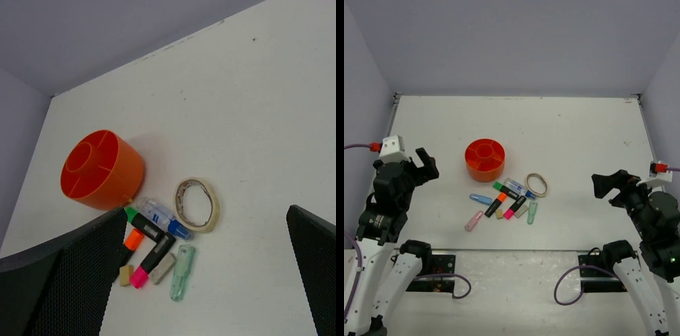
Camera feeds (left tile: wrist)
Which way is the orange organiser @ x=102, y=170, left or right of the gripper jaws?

Left

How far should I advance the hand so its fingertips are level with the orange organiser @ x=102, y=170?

About 0.249 m

